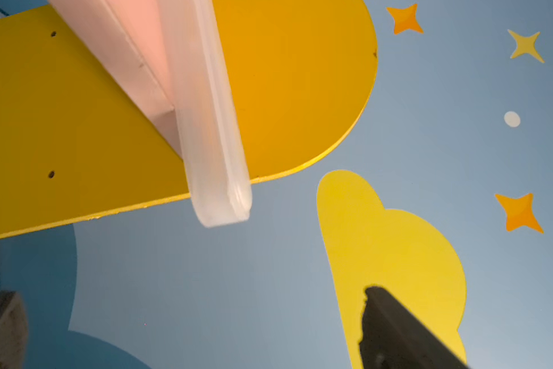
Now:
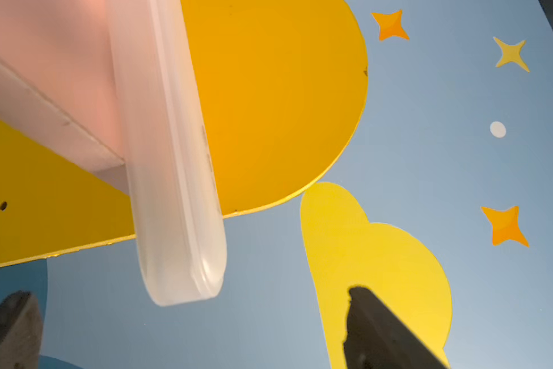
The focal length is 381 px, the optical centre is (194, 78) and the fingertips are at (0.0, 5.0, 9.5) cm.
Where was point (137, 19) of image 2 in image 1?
out of view
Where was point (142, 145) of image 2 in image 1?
[187, 98]
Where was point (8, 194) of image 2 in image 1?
[57, 163]
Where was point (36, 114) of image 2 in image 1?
[122, 56]
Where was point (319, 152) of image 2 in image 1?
[334, 124]
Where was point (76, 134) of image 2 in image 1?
[145, 76]
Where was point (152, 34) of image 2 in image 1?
[196, 7]
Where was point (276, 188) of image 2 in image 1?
[294, 156]
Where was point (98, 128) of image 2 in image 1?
[159, 74]
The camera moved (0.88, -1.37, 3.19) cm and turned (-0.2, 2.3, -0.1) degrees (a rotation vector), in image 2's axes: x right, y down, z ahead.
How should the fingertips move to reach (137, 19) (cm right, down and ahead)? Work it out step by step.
Match in image 1: out of view, so can't triangulate
Estimated depth ≈ 12.9 cm
Right of the camera = (x − centre x) × depth / focal length = (137 − 194) × 12.9 / 381 = -1.9 cm
Down from the camera = (y − centre y) × depth / focal length = (19 − 78) × 12.9 / 381 = -2.0 cm
From the fingertips = (right, down, depth) − fingertips = (-1.9, -2.0, 12.9) − (0.0, 5.0, 9.5) = (-1.9, -7.0, 3.4) cm
Between the fingers? no
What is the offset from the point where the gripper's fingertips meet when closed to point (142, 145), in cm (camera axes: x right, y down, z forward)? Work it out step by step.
Match in image 1: (187, 98)
Lens distortion: small
Corrected for the turn = (187, 98) rotated by (0.2, -2.3, 0.1) degrees = (172, 97)
Shift in y = 97 − 145 = -48 px
Pixels from centre = 97 − 78 = 19 px
Depth = (focal length × move down − pixels from centre × move ahead) / shift = (381 × (-1.37) − 19 × 3.19) / (-48) = (-521.97 − 60.61) / (-48) = -582.58 / (-48) = 12.1 cm
Right of the camera = (x − centre x) × depth / focal length = (142 − 194) × 12.1 / 381 = -1.7 cm
Down from the camera = (y − centre y) × depth / focal length = (145 − 78) × 12.1 / 381 = 2.1 cm
From the fingertips = (right, down, depth) − fingertips = (-1.7, 2.1, 12.1) − (0.0, 5.0, 9.5) = (-1.7, -2.9, 2.6) cm
Between the fingers? no
